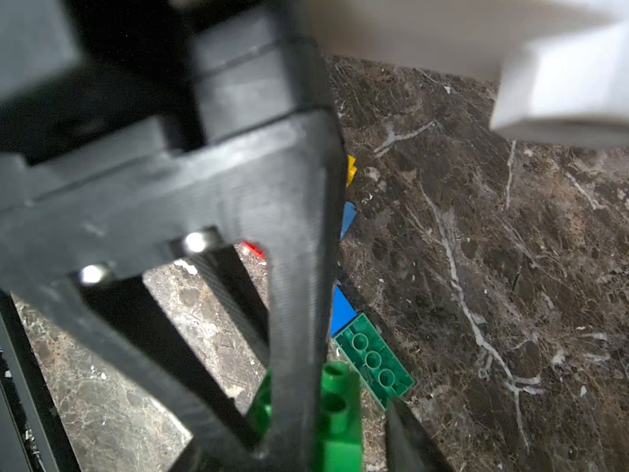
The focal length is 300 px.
Should the end effector go left or right so it's aligned with the long dark green plastic brick near (385,375)?
Right.
Forward distance along the gripper's pointing direction, fingertips to the long dark green plastic brick near (385,375)?
11.0cm.
